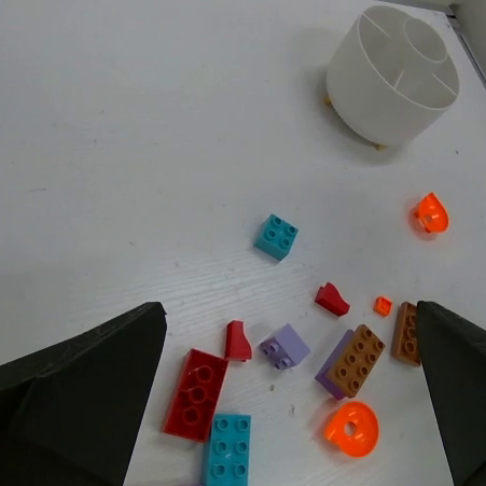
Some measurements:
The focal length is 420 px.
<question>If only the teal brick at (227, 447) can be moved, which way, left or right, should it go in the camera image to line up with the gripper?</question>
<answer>right</answer>
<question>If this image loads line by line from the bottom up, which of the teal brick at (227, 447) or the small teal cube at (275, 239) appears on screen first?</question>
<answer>the teal brick</answer>
